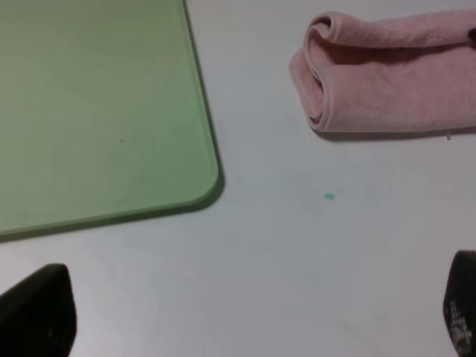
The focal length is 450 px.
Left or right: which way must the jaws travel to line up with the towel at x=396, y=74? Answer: Right, that's it.
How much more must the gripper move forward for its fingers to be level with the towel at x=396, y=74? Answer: 29.5 cm from the fingertips.
